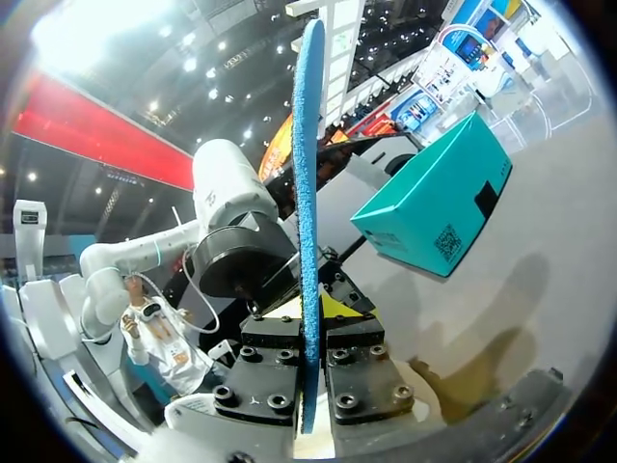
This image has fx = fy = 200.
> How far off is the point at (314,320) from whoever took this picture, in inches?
approximately 3 in
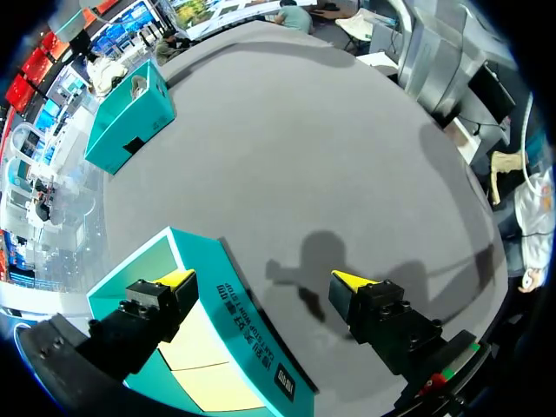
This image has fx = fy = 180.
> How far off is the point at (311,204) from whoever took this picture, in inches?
approximately 12 in
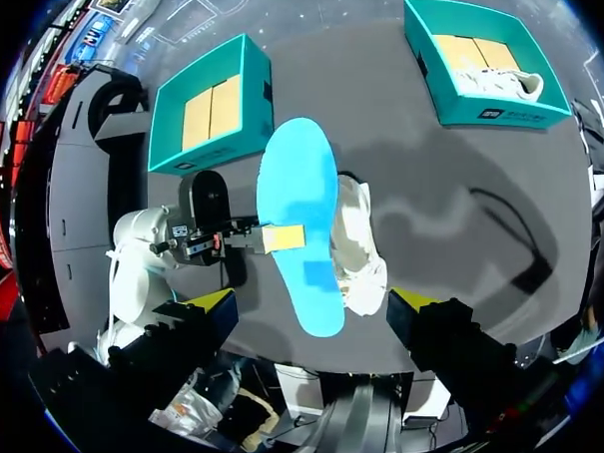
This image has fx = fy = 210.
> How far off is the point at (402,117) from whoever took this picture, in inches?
approximately 15 in
